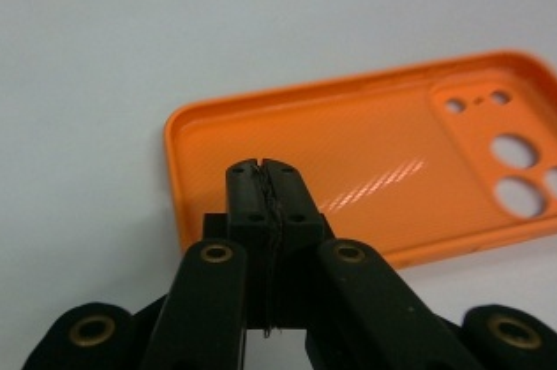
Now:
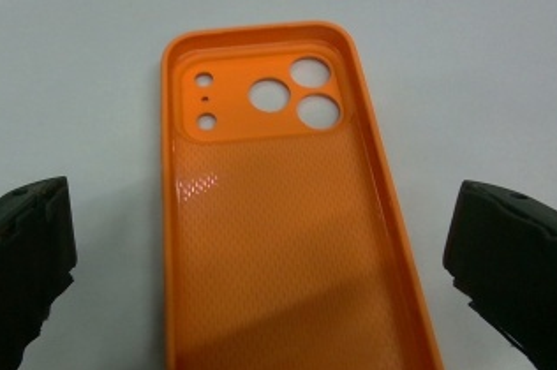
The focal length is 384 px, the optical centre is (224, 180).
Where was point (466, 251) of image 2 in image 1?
on the gripper
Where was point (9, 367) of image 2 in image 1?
on the gripper
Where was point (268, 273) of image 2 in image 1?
out of view
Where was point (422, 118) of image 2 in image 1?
out of view
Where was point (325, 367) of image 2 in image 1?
out of view
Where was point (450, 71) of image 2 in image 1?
out of view
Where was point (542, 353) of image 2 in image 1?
on the gripper
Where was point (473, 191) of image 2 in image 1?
on the gripper
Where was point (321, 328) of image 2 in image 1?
out of view
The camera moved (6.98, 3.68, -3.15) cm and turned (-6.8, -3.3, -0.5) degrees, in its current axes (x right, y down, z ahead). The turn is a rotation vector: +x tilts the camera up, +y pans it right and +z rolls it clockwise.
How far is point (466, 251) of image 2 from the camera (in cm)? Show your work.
In image 1: it moves with the camera, so can't triangulate
Estimated depth ≈ 8.1 cm
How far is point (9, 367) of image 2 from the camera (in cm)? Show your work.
In image 1: it moves with the camera, so can't triangulate
Estimated depth ≈ 6.5 cm
